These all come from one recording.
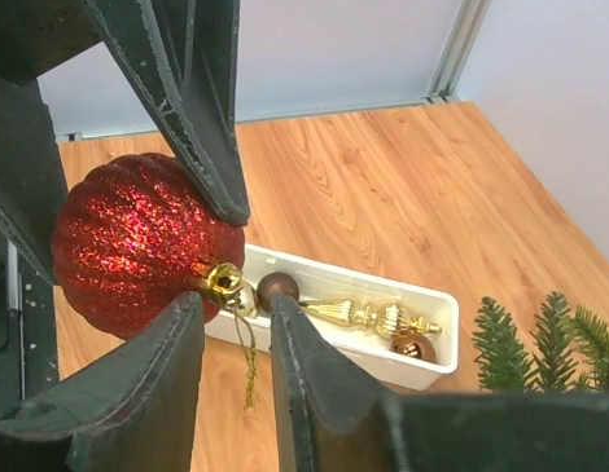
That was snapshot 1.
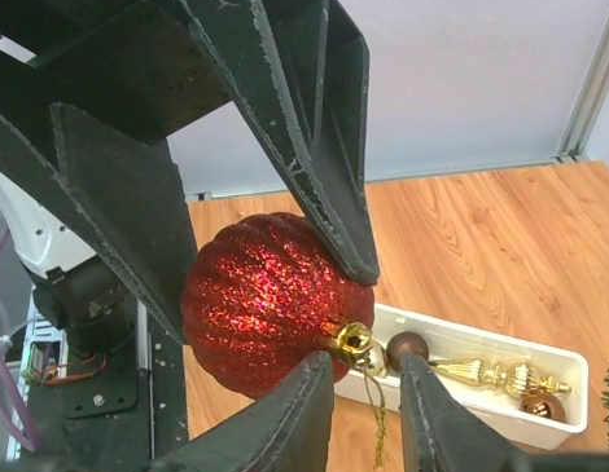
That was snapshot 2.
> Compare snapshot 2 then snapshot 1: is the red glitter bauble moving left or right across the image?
left
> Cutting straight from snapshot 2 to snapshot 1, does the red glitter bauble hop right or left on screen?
left
